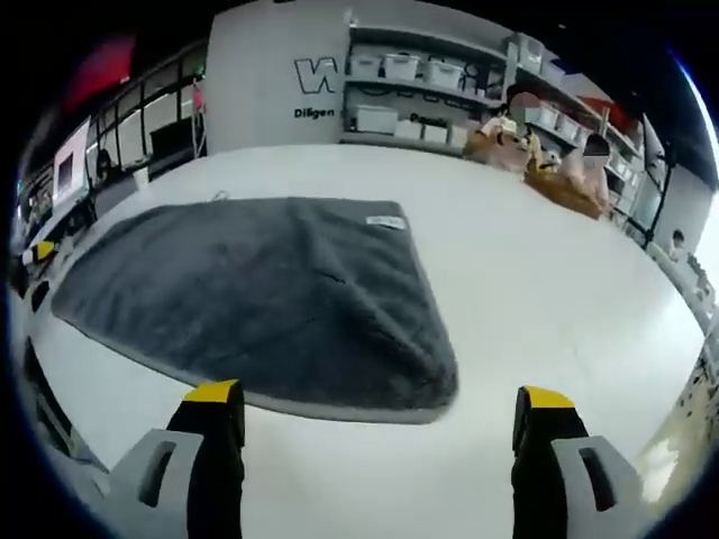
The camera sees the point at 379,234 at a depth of 29 centimeters.
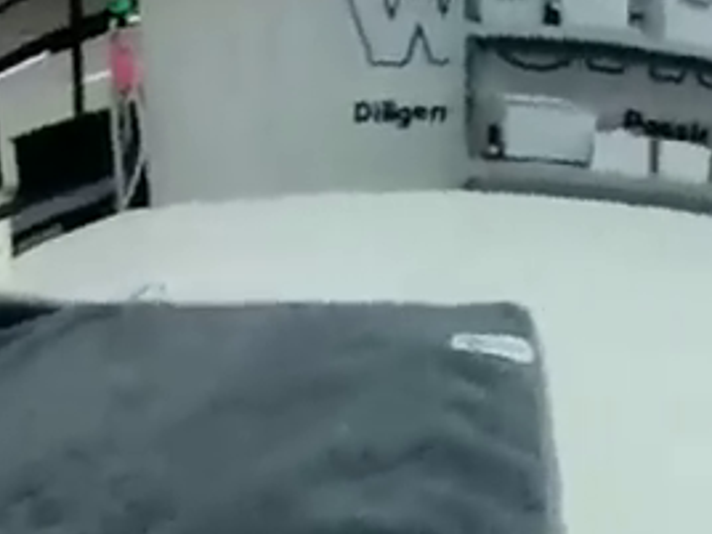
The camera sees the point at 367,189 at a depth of 290 centimeters.
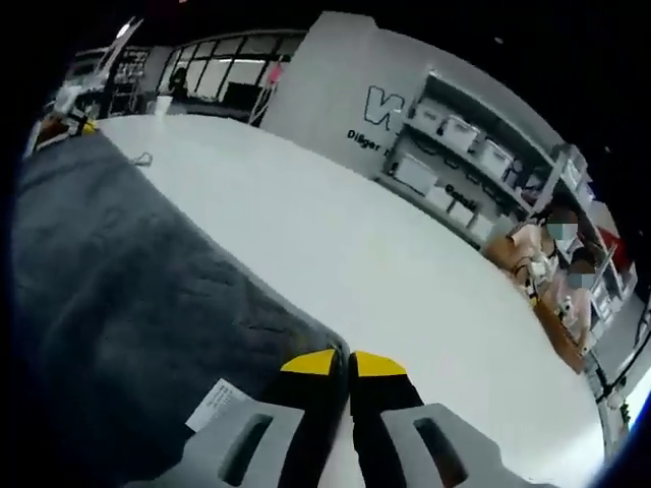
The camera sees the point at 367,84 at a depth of 195 centimeters.
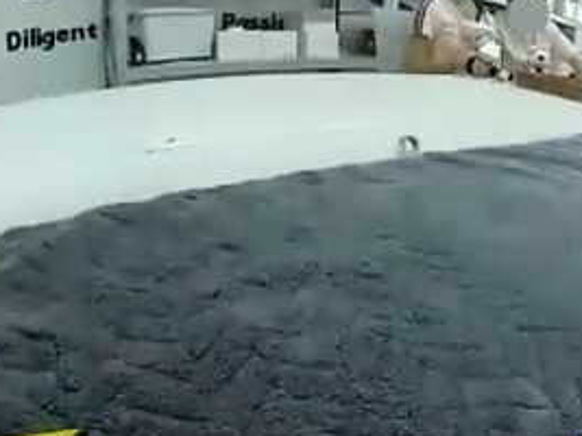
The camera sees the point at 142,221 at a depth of 25 centimeters.
